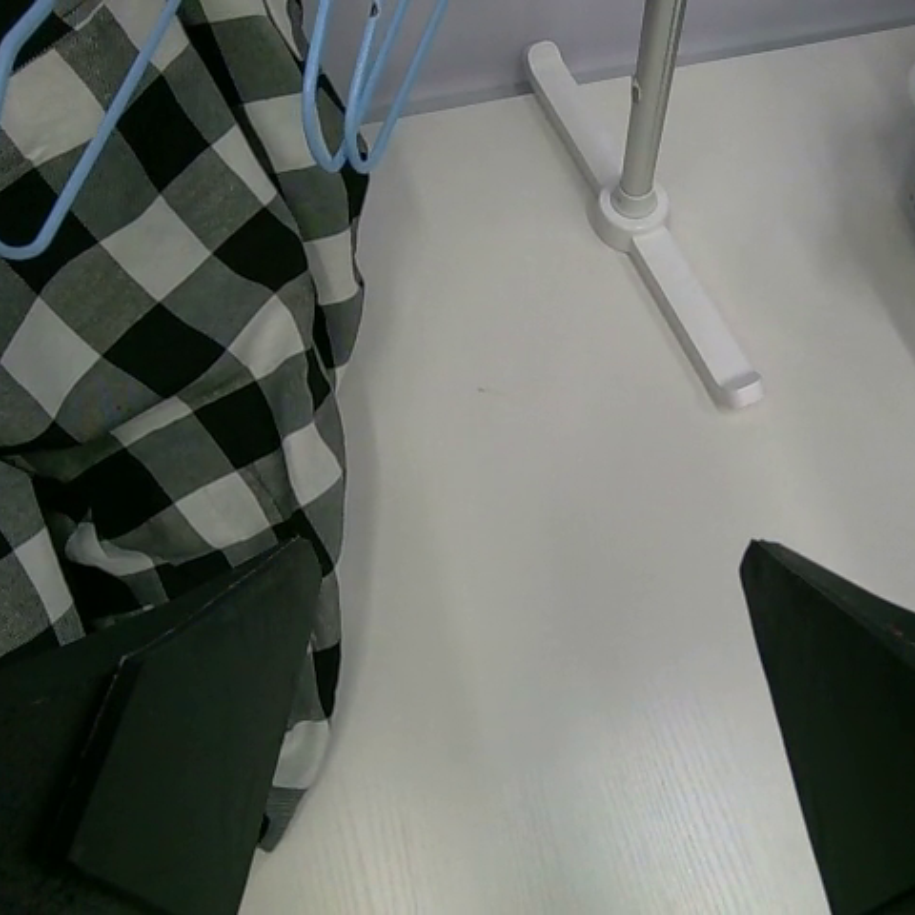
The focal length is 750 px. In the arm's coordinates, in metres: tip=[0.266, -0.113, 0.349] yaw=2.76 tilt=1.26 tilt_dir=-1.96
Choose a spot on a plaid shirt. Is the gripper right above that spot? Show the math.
Plaid shirt: pixel (134, 420)
Going straight down, the gripper lands at: (516, 705)
Gap right in the picture ≈ -0.208 m
Gap up in the picture ≈ 0.133 m
Picture right, in the arm's axes = (cos(yaw), sin(yaw)) = (cos(2.76), sin(2.76)) = (-0.928, 0.372)
Picture up, in the arm's axes = (-sin(yaw), cos(yaw)) = (-0.372, -0.928)
Move = gap right × picture right + gap up × picture up = -0.208 × (-0.928, 0.372) + 0.133 × (-0.372, -0.928) = (0.144, -0.201) m
Goal = tip + move = (0.266, -0.113) + (0.144, -0.201) = (0.410, -0.314) m
Length of the move = √(0.144² + (-0.201)²) = 0.247 m
Lined up (within 0.02 m)? 0.247 ≥ 0.02, so no
